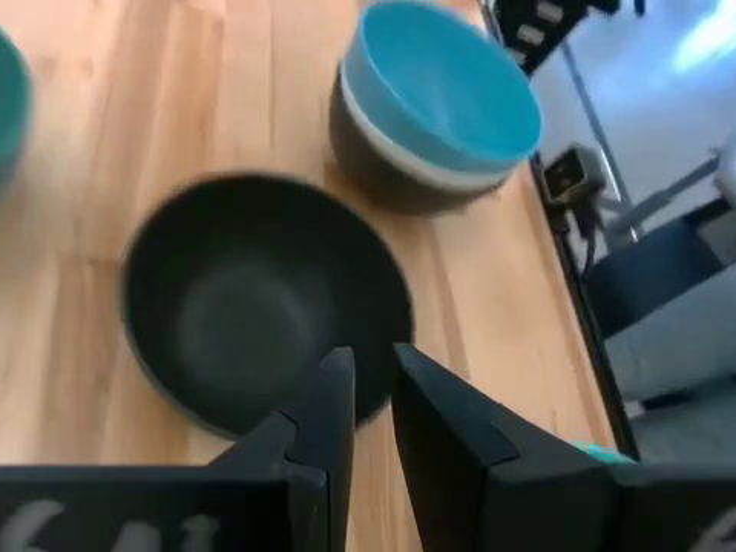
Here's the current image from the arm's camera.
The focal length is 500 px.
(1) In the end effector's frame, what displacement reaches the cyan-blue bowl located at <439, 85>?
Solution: 8.1 cm to the right; 6.8 cm up; 33.0 cm forward.
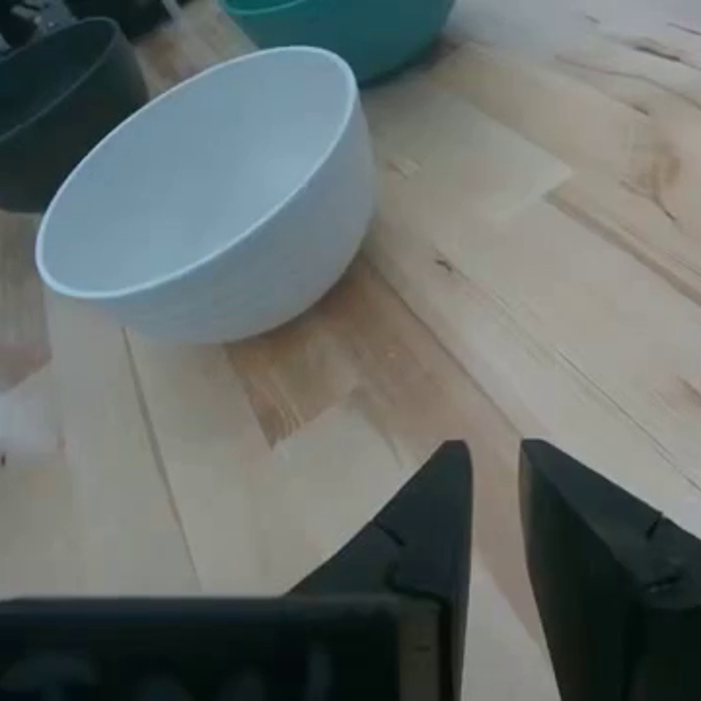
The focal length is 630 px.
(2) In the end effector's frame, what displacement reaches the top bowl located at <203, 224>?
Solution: 13.0 cm to the left; 0.3 cm up; 23.3 cm forward.
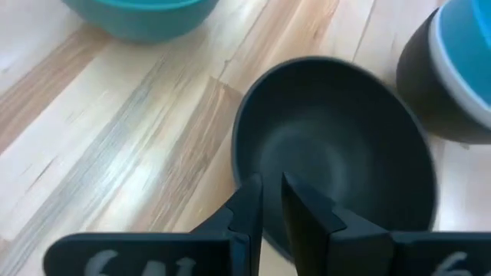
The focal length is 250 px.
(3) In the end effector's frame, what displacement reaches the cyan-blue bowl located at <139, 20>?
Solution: 8.3 cm to the left; 7.5 cm up; 8.6 cm forward.
